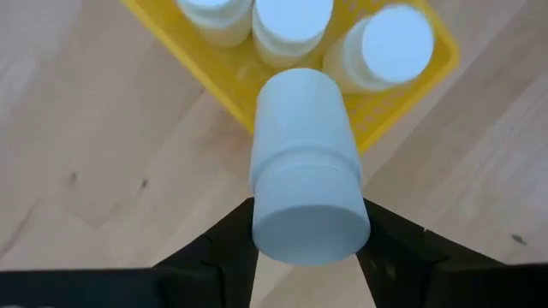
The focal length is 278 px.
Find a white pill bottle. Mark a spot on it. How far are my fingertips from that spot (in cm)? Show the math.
Where the fingertips would meet: at (301, 205), depth ≈ 11.0 cm
White pill bottle: at (303, 163), depth ≈ 8.4 cm
Forward = object depth − fingertip depth = 8.4 − 11.0 = -2.6 cm
Right of the fingertips ≈ -0.2 cm
Down from the fingertips ≈ -1.7 cm
Distance = √(forward² + right² + down²) = √((-2.6)² + (-0.2)² + (-1.7)²) = 3.1 cm
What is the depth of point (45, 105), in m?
0.197
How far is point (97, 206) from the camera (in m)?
0.213
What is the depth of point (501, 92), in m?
0.219
